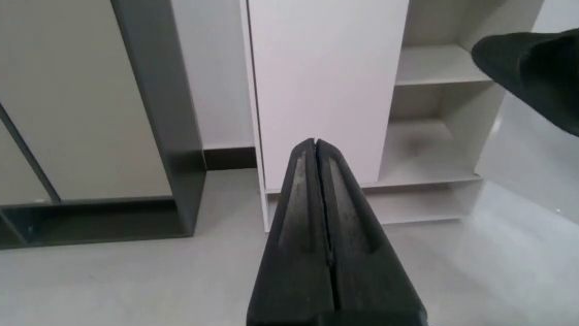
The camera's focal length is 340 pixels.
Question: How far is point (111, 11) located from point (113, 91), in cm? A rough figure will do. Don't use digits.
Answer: thirteen centimetres

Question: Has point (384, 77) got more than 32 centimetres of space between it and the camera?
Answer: yes

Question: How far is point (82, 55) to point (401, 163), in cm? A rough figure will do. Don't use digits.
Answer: sixty-four centimetres

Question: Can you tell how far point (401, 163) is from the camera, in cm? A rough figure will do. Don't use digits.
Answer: seventy-five centimetres

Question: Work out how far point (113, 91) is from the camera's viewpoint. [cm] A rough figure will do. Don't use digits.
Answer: fifty-five centimetres

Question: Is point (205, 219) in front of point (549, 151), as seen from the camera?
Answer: no

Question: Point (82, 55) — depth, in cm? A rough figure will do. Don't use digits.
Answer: fifty-one centimetres

